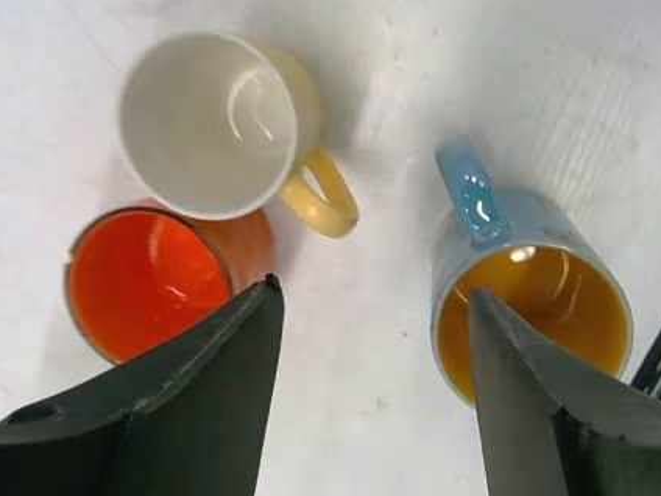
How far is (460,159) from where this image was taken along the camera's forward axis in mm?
261

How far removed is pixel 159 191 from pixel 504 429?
0.699ft

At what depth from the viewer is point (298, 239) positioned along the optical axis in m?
0.377

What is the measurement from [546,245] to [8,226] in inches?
13.29

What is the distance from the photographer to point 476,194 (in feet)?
0.826

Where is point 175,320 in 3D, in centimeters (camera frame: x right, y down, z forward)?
(-8.8, 4.1, 36.2)

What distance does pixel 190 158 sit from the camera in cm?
30.4

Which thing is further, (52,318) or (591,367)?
(52,318)

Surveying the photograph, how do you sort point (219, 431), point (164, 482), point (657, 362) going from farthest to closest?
point (657, 362)
point (219, 431)
point (164, 482)

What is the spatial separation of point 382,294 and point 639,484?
1.093 ft

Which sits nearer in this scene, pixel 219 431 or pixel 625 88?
pixel 219 431

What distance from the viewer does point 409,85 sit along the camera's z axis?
1.115ft

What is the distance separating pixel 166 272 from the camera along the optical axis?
0.380 meters

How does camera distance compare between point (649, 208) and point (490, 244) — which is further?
point (649, 208)

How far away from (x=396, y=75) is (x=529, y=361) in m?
0.272

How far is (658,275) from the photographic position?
0.344 m

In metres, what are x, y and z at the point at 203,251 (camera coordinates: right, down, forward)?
(-0.077, 0.002, 0.386)

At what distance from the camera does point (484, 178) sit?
0.838 ft

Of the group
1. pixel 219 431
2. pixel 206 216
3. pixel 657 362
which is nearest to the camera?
pixel 219 431

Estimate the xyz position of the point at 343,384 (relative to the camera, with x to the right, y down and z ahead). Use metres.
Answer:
(0.009, 0.088, 0.400)

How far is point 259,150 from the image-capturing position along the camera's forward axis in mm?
365

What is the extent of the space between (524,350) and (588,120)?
27.0 centimetres

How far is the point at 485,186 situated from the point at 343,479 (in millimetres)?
254
